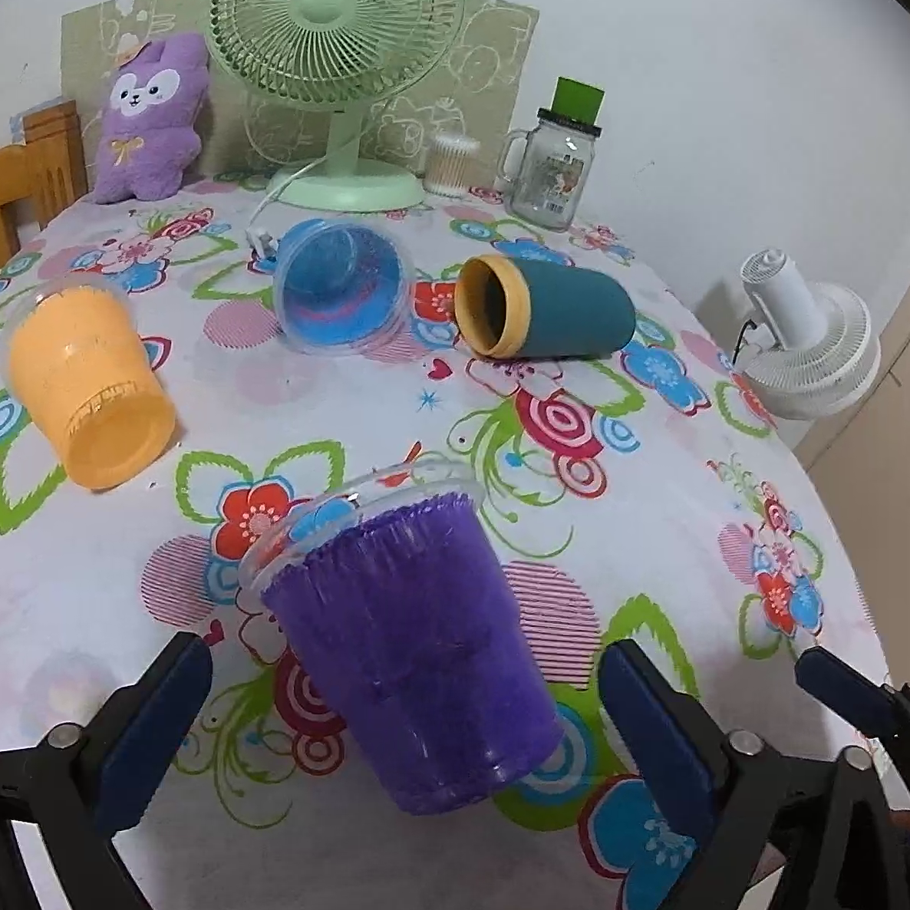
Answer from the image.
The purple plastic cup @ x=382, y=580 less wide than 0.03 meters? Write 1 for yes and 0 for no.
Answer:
0
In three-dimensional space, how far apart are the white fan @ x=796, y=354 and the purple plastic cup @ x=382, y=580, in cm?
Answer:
79.7 centimeters.
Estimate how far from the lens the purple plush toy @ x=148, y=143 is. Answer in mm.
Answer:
347 millimeters.
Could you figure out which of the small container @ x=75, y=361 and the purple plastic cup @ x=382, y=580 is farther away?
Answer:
The small container.
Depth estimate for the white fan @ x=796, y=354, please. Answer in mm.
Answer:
525 millimeters.
